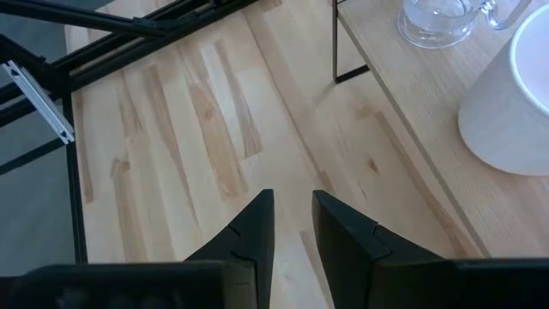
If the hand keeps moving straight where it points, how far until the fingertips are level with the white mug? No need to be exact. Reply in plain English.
Looks like 0.06 meters.
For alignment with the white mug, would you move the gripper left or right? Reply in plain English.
That's right.
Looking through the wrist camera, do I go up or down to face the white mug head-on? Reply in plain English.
It has to go up to point at the white mug.
